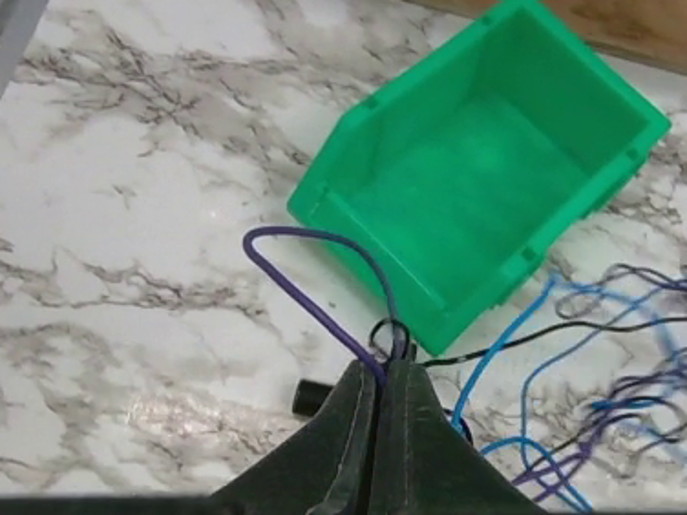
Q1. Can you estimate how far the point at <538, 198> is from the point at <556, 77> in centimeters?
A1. 7.4

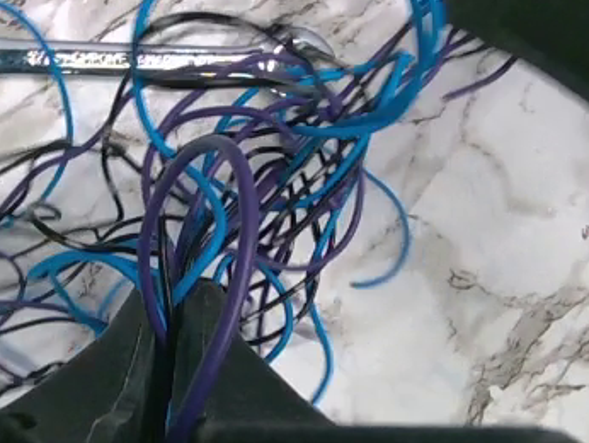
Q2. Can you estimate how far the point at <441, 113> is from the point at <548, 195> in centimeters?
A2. 6.4

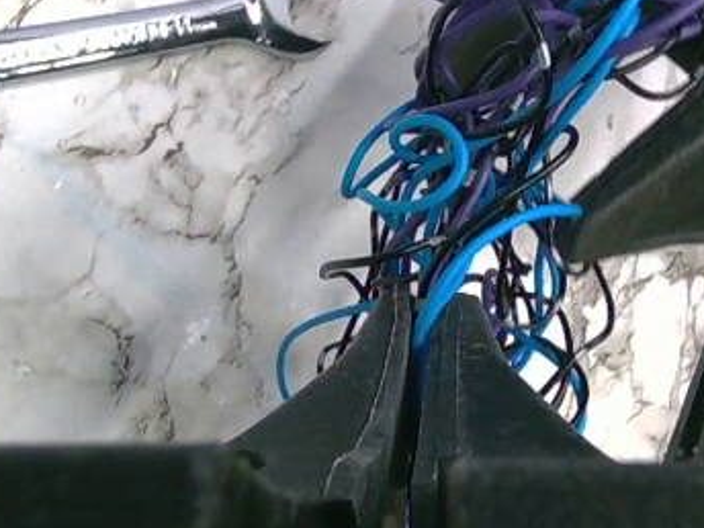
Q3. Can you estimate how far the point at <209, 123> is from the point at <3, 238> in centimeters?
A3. 6.0

